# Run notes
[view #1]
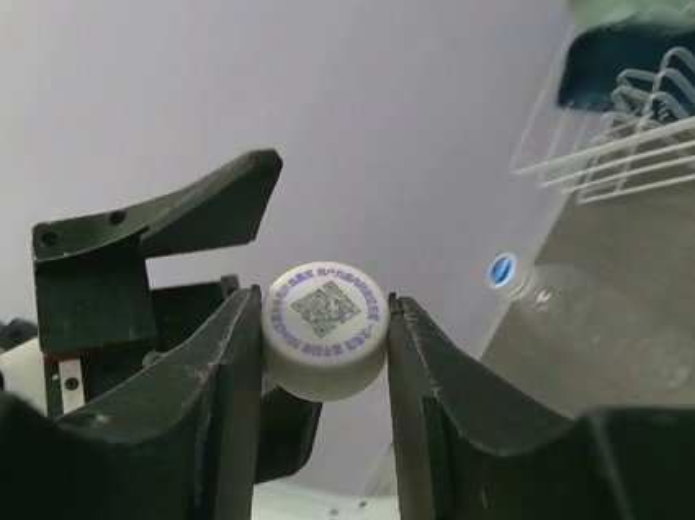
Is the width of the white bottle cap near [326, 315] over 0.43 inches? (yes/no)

Yes.

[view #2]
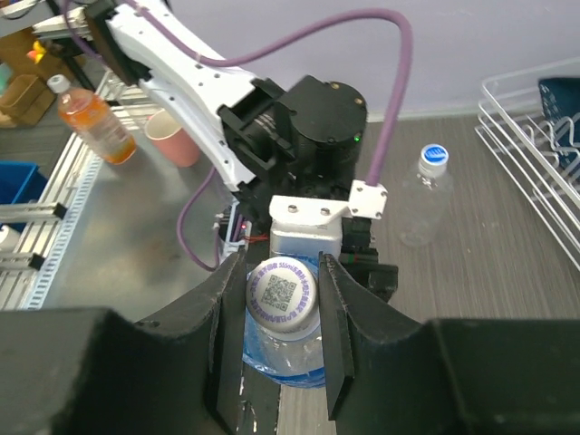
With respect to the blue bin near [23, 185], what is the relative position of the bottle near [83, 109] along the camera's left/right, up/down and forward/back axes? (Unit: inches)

Right by 24.3 inches, up by 3.5 inches, back by 25.8 inches.

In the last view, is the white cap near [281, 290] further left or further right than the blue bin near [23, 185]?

Right.

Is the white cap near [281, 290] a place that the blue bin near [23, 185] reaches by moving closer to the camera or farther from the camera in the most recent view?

Closer.

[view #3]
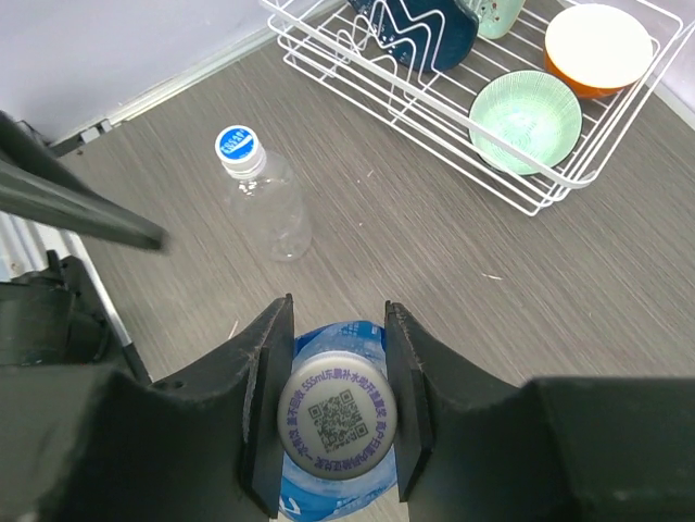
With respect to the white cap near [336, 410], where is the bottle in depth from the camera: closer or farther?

Farther.

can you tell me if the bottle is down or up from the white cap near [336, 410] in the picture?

Up.

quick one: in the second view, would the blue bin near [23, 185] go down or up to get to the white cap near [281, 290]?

Down.

